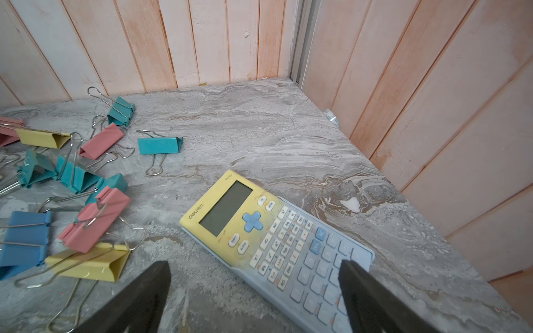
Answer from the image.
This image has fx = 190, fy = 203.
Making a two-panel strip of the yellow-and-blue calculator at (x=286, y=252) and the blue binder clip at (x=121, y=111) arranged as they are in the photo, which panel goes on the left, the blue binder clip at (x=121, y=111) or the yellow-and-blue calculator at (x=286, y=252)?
the blue binder clip
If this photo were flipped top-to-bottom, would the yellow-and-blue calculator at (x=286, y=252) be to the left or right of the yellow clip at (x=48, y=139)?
right
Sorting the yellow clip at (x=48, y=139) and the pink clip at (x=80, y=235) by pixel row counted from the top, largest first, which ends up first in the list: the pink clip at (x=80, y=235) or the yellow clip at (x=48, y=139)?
the pink clip
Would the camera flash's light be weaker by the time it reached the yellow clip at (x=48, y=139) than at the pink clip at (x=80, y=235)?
yes
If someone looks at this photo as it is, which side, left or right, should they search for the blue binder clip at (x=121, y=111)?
left
